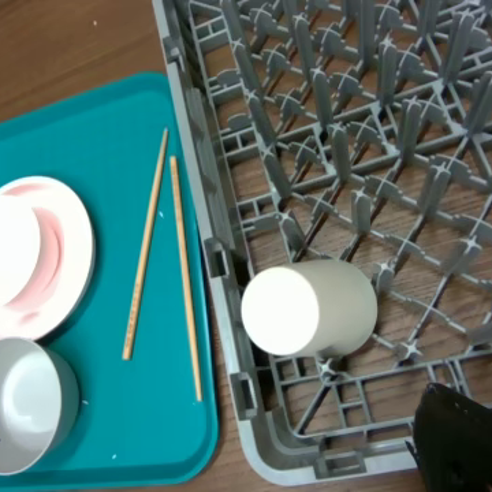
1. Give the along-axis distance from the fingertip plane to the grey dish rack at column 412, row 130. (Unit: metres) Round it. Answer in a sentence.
Only counting the approach direction, the grey dish rack at column 412, row 130 is forward of the fingertip plane by 0.27 metres.
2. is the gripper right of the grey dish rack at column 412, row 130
No
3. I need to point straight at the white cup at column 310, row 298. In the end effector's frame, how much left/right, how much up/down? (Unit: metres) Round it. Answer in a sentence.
The sideways and vertical offset from the gripper's axis to the white cup at column 310, row 298 is 0.06 metres to the right and 0.07 metres down.
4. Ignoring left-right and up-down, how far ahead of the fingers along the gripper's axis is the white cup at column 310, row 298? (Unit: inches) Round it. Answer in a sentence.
For the fingertips to be even with the white cup at column 310, row 298, the arm must advance 6 inches.
